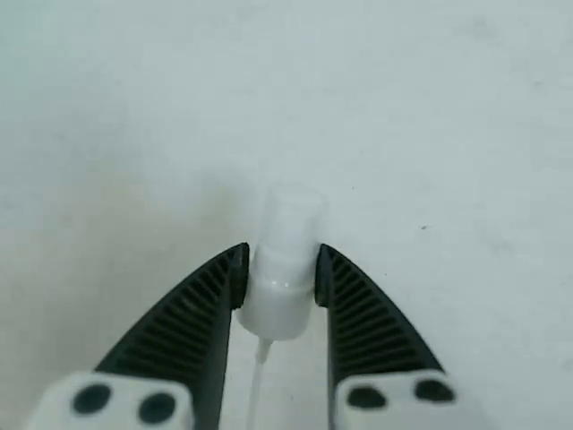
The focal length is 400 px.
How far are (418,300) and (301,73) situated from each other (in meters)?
0.119

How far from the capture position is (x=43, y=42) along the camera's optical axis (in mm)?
203

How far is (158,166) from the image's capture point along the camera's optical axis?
0.656 ft

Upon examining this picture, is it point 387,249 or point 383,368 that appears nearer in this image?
point 383,368

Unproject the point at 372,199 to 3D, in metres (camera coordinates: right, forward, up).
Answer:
(0.035, 0.186, 0.007)

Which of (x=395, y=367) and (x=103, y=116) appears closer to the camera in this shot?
(x=395, y=367)

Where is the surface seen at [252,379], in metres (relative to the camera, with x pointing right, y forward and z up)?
(-0.024, 0.215, -0.087)

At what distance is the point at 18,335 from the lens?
0.233 meters

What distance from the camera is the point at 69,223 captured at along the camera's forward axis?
21.8cm

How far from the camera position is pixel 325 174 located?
0.187 metres

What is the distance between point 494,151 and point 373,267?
0.074 m

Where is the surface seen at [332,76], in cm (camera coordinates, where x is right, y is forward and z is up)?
(1.6, 18.1, 6.2)

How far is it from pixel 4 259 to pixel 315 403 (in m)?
0.189

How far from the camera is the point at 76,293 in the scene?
8.88 inches

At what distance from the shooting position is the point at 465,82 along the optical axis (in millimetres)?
176

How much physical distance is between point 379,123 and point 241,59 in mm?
69

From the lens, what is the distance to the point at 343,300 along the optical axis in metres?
0.110

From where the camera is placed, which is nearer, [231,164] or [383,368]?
[383,368]

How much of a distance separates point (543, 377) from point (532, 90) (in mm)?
139

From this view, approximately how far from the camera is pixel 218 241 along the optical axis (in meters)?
0.201

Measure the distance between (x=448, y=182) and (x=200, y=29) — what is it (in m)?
0.132
